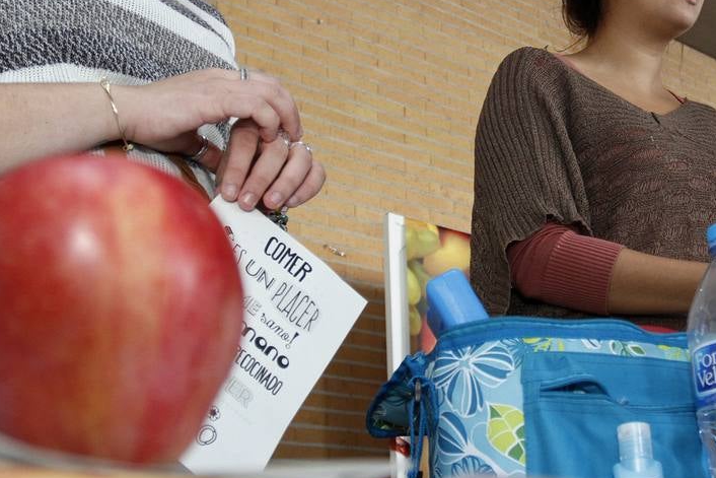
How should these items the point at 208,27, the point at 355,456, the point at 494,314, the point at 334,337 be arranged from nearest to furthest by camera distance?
1. the point at 334,337
2. the point at 208,27
3. the point at 494,314
4. the point at 355,456

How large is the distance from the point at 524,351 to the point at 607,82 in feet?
2.27

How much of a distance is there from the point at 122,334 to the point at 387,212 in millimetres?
3738

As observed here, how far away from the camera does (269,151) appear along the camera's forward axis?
0.86 m

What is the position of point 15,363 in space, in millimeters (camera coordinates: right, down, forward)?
(-125, 45, 417)

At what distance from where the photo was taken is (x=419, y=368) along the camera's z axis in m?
1.00

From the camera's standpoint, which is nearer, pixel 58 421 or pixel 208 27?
pixel 58 421

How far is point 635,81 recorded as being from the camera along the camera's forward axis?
1524 mm

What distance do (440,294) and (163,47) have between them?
1.12 ft

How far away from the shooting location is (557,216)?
1237 mm

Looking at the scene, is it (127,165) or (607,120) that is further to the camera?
(607,120)

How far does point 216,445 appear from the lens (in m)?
0.79

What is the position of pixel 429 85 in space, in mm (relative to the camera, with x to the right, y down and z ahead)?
(305, -656, 4537)

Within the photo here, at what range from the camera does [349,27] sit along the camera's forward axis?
434 cm

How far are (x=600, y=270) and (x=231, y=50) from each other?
47 cm

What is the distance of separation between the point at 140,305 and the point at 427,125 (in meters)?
4.11

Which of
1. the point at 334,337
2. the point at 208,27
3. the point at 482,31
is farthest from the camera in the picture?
the point at 482,31

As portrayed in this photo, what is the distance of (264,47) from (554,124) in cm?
285

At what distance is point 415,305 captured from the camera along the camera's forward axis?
388 centimetres

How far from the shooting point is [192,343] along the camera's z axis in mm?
438

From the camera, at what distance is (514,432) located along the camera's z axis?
90 cm

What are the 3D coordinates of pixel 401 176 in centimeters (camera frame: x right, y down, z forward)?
(18, -26, 436)

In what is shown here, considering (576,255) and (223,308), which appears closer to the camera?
(223,308)
